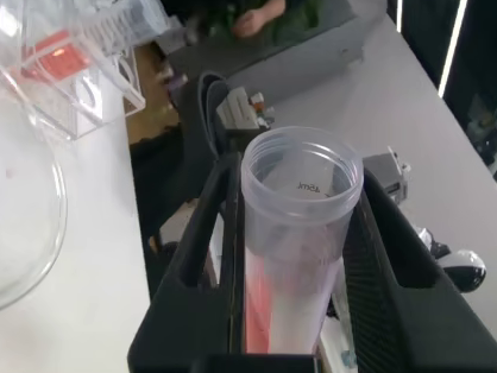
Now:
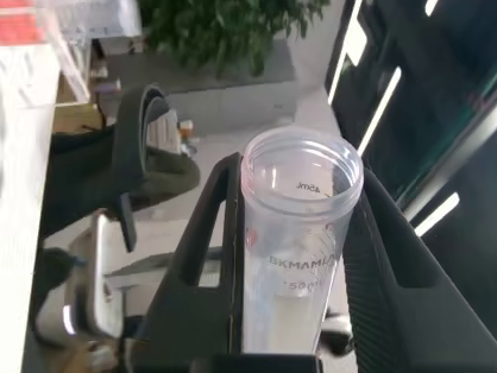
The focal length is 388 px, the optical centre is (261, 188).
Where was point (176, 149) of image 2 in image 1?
[254, 124]
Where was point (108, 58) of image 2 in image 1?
[169, 57]
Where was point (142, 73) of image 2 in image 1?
[203, 60]
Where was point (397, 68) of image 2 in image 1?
out of view
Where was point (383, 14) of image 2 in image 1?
out of view
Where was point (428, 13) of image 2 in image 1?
out of view
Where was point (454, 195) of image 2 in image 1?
out of view
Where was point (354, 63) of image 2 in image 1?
out of view
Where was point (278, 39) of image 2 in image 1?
out of view
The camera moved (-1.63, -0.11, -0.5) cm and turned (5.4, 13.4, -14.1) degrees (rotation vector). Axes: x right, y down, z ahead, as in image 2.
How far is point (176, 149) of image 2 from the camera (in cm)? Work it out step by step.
In image 1: (254, 124)
Lens distortion: small
Corrected for the turn = (254, 124) rotated by (-5.4, -13.4, 14.1) degrees = (174, 149)
Disparity in x = 174 - 176 = -2 px, too small to triangulate
Estimated depth ≈ 309.7 cm
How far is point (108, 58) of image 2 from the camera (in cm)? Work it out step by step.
In image 1: (169, 57)
Lens distortion: small
Corrected for the turn = (169, 57) rotated by (-5.4, -13.4, 14.1) degrees = (104, 58)
Disparity in x = 104 - 108 = -4 px, too small to triangulate
Estimated depth ≈ 329.9 cm
